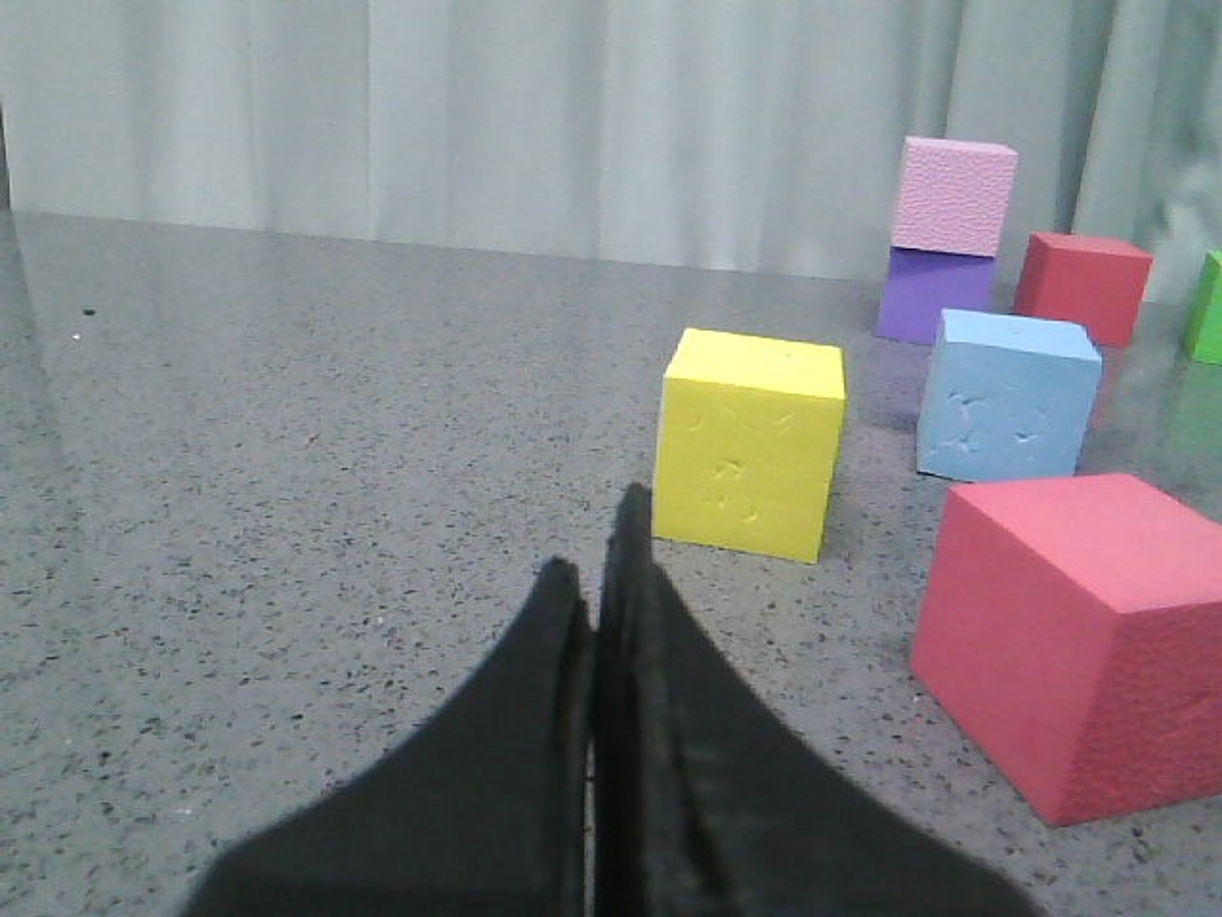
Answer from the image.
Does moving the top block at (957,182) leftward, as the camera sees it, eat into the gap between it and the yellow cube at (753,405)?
yes

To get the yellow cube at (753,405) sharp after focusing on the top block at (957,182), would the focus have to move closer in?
yes

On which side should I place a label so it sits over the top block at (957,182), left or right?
right

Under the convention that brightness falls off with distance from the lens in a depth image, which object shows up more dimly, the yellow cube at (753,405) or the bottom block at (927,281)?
the bottom block

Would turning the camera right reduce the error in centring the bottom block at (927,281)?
yes

